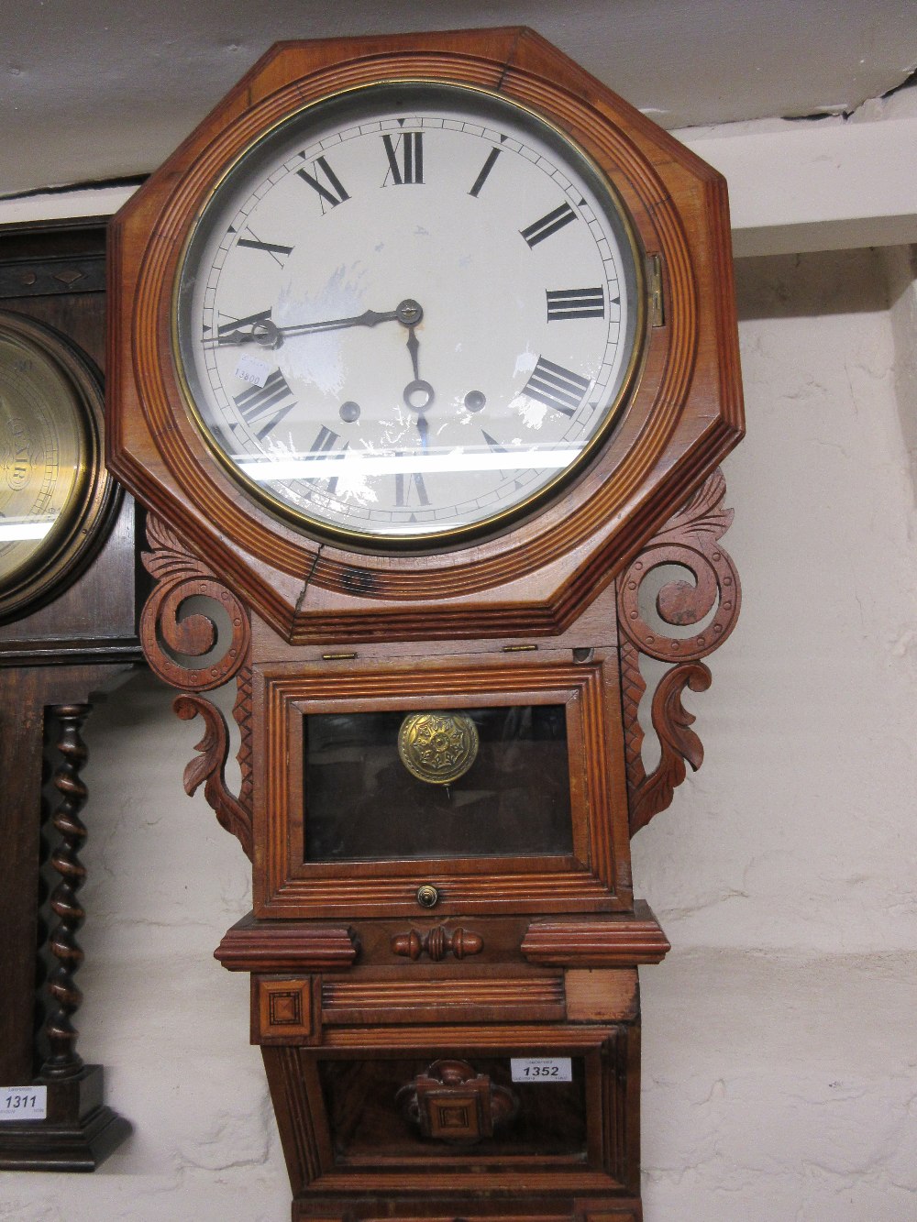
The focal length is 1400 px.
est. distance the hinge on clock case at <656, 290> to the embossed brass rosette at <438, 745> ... 33.3cm
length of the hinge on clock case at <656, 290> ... 4.7cm
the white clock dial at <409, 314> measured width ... 30.7cm
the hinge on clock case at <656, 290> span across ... 0.8cm
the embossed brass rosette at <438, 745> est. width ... 5.1cm
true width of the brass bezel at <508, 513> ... 31.3cm
